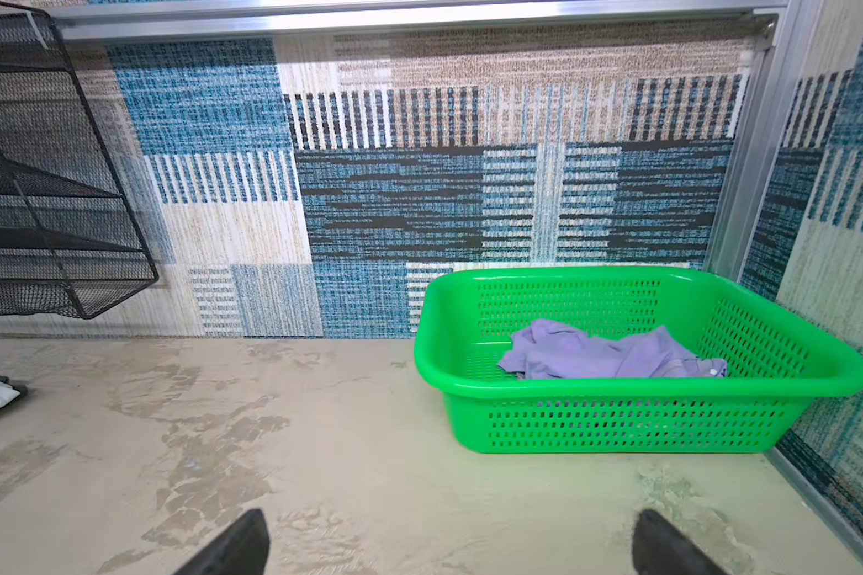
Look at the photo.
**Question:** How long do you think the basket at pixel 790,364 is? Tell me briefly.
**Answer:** Approximately 35.8cm.

